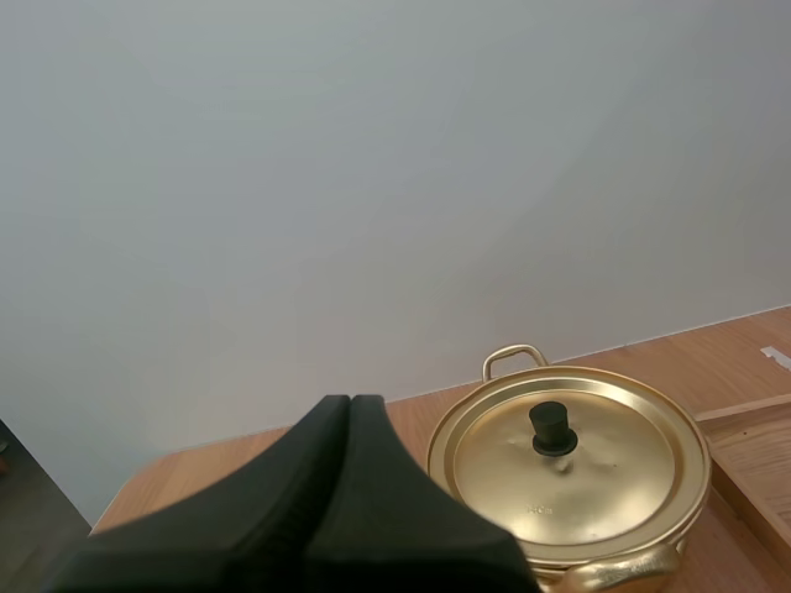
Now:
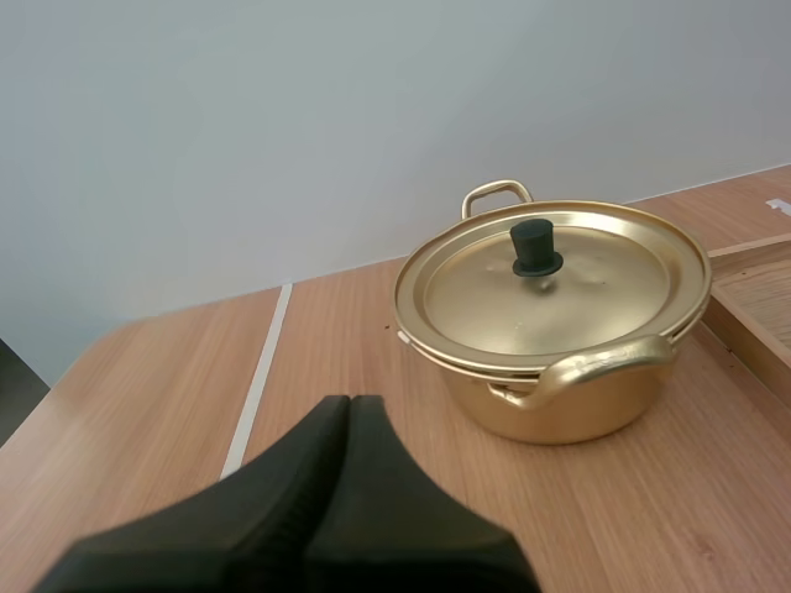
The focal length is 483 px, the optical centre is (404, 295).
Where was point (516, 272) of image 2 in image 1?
[535, 448]
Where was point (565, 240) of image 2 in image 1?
[578, 412]
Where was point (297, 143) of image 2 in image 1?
[332, 298]
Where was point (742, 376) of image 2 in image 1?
[752, 548]
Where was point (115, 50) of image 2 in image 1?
[181, 227]
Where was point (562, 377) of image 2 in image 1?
[586, 583]
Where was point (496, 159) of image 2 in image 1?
[510, 309]
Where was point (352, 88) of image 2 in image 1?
[382, 253]
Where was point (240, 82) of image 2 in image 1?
[285, 250]
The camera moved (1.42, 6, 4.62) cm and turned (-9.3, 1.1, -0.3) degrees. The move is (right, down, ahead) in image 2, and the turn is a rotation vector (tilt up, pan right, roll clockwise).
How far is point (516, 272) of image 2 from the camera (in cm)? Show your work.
Same point in image 1: (535, 448)
Lens distortion: small
Corrected for the turn = (535, 448) rotated by (9.3, -1.1, 0.3) degrees = (520, 365)
Parallax in y = 365 - 272 = 93 px
Pixels from centre = 365 - 295 = 70 px
Depth = (focal length * move down - pixels from centre * move ahead) / parallax = (483 * 6 - 70 * 4.62) / 93 = (2898 - 323.4) / 93 = 2574.6 / 93 = 27.7 cm
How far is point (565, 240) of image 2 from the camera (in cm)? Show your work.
Same point in image 1: (578, 412)
Lens distortion: small
Corrected for the turn = (578, 412) rotated by (9.3, -1.1, 0.3) degrees = (563, 332)
Parallax in y = 332 - 240 = 92 px
Pixels from centre = 332 - 295 = 37 px
Depth = (focal length * move down - pixels from centre * move ahead) / parallax = (483 * 6 - 37 * 4.62) / 92 = (2898 - 170.94) / 92 = 2727.06 / 92 = 29.6 cm
